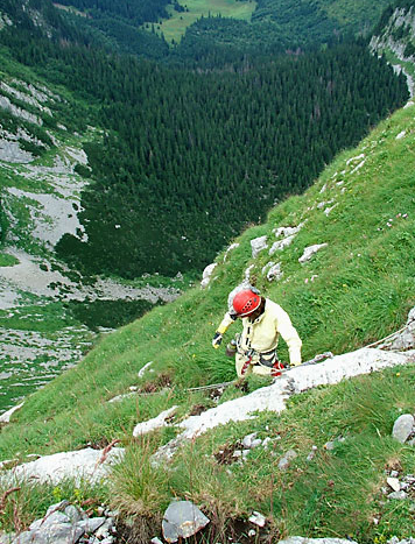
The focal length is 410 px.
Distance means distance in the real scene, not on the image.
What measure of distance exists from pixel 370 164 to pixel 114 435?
11969mm

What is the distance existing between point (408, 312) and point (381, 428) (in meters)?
3.23

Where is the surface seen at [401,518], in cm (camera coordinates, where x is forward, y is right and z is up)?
(370, 168, -215)

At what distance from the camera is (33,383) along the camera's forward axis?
38.2m

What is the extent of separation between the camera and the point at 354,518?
12.8 feet

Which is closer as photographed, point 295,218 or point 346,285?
point 346,285

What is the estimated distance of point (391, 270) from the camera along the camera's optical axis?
8.55 meters

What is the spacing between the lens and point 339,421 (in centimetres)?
512

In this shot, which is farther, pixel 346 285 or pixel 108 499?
pixel 346 285

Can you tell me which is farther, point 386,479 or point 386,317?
point 386,317

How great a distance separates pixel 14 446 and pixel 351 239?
10.5 meters

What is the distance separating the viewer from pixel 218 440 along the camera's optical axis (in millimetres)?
5681

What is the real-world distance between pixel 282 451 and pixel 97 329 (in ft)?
203

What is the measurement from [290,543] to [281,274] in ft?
31.6

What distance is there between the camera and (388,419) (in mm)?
4725

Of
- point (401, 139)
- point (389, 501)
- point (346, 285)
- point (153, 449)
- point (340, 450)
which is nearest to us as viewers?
point (389, 501)

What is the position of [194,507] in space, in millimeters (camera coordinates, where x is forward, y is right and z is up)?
(4038, -133, -2276)

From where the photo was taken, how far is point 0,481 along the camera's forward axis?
4.99 meters

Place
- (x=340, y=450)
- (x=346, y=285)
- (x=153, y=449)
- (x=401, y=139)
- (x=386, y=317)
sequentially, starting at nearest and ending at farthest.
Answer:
(x=340, y=450) < (x=153, y=449) < (x=386, y=317) < (x=346, y=285) < (x=401, y=139)

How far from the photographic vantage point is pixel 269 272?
1354cm

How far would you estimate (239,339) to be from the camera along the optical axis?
8.22 m

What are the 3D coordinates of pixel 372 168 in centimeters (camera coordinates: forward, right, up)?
(1386, 548, 346)

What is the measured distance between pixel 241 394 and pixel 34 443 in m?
6.05
